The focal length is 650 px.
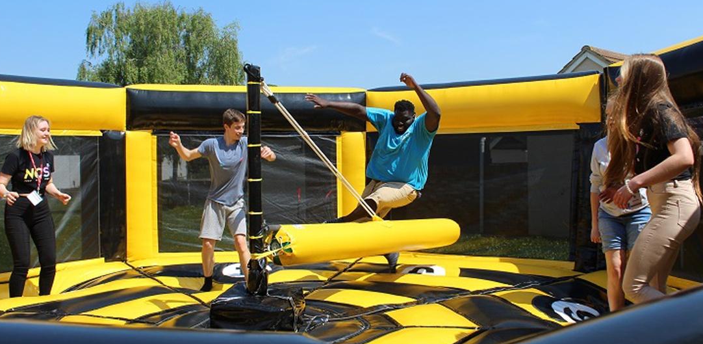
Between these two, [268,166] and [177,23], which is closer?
[268,166]

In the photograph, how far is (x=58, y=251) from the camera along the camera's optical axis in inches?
195

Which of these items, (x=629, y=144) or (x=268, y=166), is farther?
(x=268, y=166)

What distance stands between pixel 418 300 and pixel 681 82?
205 cm

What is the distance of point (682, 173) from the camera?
248 cm

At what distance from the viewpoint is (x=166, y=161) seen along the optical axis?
5.40m

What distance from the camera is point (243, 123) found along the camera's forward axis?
4259 mm

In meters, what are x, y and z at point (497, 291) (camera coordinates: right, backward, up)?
(0.90, -4.02, -0.73)

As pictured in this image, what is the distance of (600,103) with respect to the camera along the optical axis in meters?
4.72

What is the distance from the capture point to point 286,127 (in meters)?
5.56

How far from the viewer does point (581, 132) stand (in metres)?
4.82

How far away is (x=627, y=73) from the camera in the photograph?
8.62 feet

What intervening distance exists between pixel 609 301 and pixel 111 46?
65.9 ft

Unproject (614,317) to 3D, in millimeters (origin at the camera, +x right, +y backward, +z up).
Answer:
(422, -1045, -233)

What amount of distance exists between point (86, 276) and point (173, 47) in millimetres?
17619

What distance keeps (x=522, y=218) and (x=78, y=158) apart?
350 cm

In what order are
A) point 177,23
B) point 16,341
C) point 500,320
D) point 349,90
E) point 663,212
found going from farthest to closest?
point 177,23
point 349,90
point 500,320
point 663,212
point 16,341

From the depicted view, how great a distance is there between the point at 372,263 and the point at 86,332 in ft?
13.6

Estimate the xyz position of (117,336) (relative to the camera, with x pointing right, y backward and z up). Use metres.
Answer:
(-0.39, -1.08, -0.27)

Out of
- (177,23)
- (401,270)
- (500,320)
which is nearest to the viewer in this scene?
(500,320)

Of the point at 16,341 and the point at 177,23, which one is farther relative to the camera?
the point at 177,23

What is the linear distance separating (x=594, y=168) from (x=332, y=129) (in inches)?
99.9

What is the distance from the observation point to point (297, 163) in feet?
18.4
